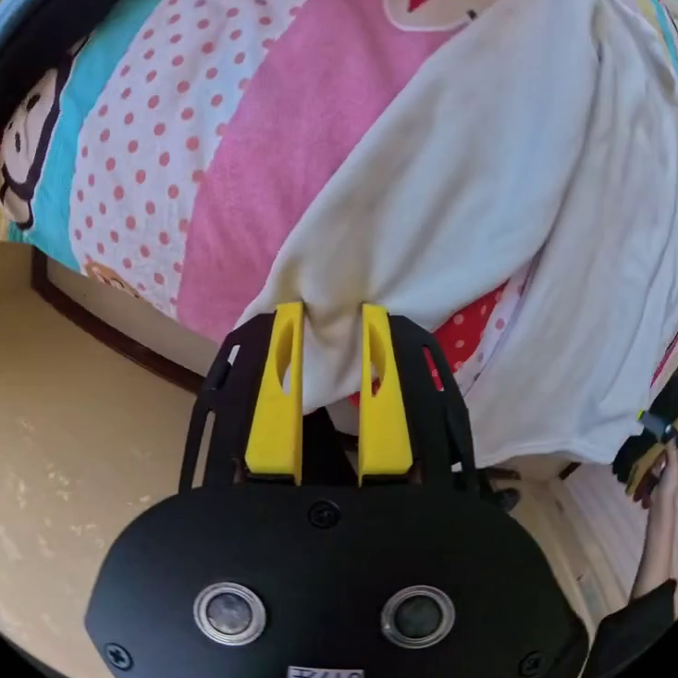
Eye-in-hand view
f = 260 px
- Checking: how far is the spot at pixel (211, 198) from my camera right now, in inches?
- 5in.
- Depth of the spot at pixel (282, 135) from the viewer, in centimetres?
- 11cm.
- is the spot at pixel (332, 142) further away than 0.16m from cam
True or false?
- False.
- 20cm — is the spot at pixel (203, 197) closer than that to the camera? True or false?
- True.
